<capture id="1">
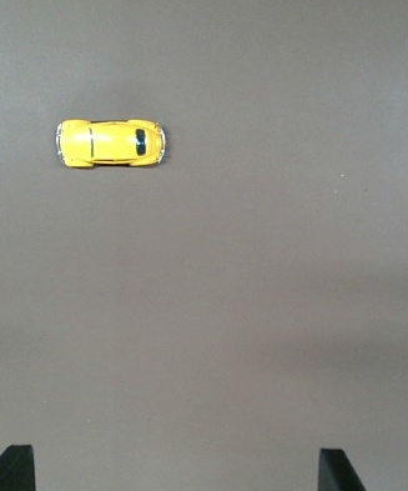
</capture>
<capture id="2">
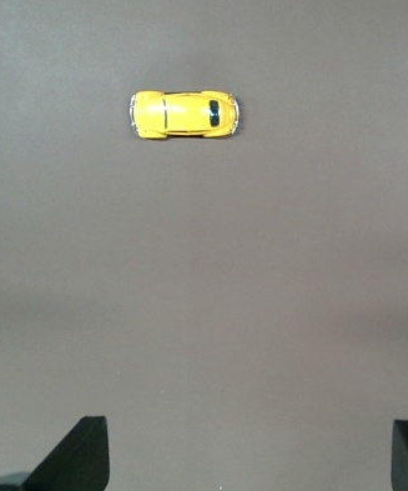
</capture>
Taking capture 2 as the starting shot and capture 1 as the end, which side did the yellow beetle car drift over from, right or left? right
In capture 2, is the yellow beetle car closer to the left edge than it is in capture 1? no
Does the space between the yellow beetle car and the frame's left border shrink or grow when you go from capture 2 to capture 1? shrink
